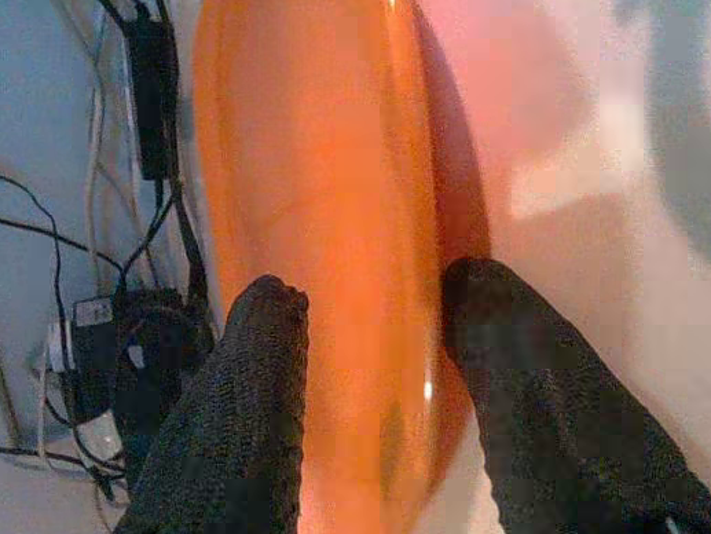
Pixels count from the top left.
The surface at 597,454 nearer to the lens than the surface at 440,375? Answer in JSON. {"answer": true}
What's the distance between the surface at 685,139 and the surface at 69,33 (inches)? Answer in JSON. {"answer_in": 19.2}
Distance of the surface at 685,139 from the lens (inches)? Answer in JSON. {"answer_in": 2.9}
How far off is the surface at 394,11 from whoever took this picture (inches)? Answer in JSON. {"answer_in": 4.0}
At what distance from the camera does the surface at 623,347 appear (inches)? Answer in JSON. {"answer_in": 3.4}
